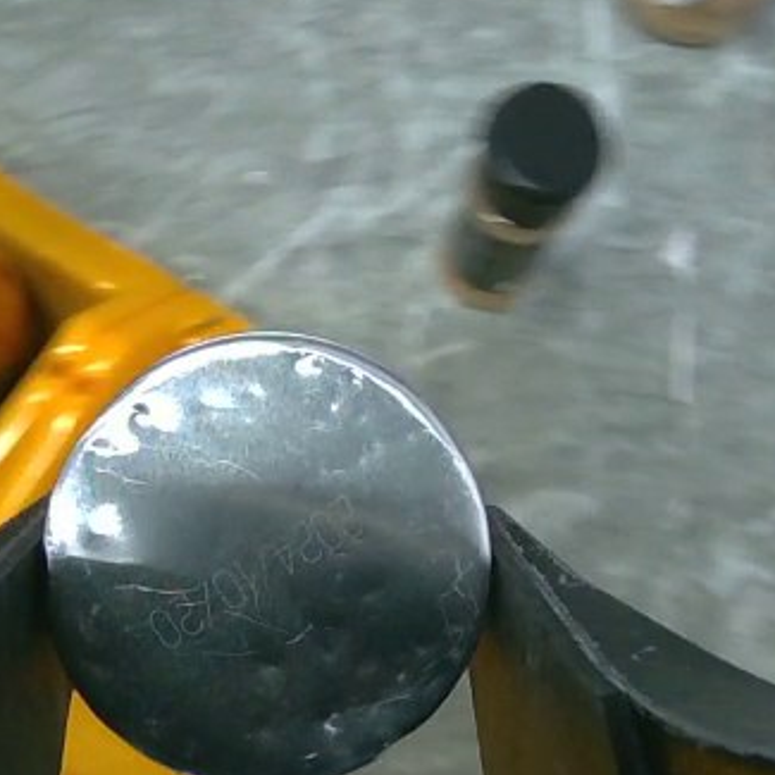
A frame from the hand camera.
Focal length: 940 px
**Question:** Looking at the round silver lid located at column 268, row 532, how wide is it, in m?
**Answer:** 0.06 metres

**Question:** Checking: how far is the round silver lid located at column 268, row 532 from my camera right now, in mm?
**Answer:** 121 millimetres

